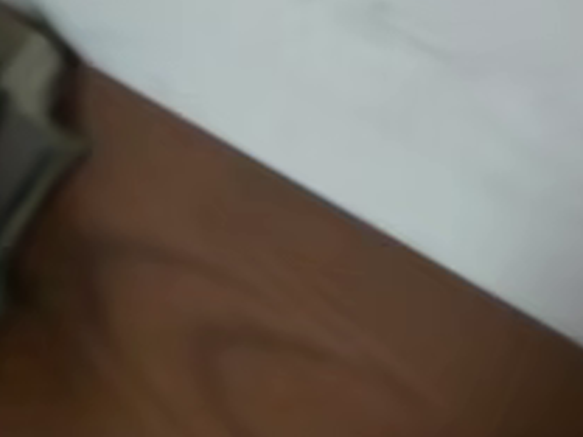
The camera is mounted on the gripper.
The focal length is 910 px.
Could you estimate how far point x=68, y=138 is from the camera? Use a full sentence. Point x=68, y=138 appears at a camera distance of 19.9 inches.
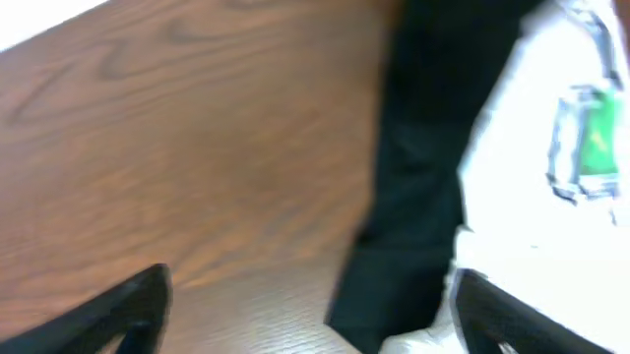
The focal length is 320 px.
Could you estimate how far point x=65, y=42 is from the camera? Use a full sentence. Point x=65, y=42 appears at a camera distance of 15.1 inches.
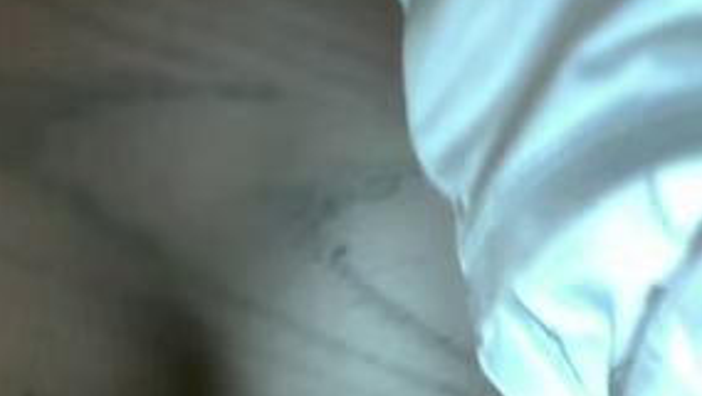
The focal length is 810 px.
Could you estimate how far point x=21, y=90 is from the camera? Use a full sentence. Point x=21, y=90 appears at a camera distance of 9.0 inches.
